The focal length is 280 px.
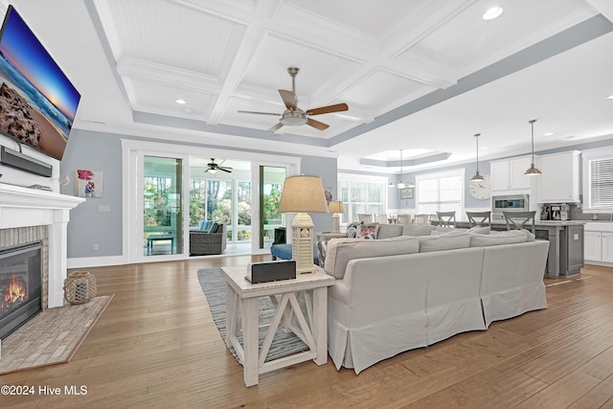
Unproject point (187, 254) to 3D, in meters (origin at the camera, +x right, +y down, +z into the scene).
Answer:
(-2.46, 1.03, 5.85)

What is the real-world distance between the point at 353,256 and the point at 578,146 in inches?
281

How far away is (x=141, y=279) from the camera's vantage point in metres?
4.21

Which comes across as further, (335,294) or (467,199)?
(467,199)

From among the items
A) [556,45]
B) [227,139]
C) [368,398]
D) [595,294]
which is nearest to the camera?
[368,398]

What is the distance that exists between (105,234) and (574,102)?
7748 mm

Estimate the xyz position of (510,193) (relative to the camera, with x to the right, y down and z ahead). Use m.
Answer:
(5.06, -0.26, 7.04)

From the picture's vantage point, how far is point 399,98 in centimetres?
457

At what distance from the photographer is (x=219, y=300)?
10.7ft

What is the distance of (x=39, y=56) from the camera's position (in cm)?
223

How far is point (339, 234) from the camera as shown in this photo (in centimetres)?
488

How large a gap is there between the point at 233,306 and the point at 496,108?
4.58 m

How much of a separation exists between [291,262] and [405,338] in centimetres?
103

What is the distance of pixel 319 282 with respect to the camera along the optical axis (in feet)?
6.14

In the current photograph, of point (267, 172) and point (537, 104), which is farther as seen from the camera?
point (267, 172)

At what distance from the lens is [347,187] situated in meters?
9.58

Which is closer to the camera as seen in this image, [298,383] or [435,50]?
[298,383]

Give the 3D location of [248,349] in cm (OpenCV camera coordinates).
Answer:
(-34, 85, 167)

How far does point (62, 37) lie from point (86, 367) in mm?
2748

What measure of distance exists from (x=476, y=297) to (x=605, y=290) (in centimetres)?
281

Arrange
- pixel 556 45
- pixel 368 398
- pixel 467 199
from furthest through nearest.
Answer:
pixel 467 199 > pixel 556 45 > pixel 368 398

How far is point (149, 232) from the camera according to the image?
559 centimetres

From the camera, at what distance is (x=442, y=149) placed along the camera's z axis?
710 centimetres
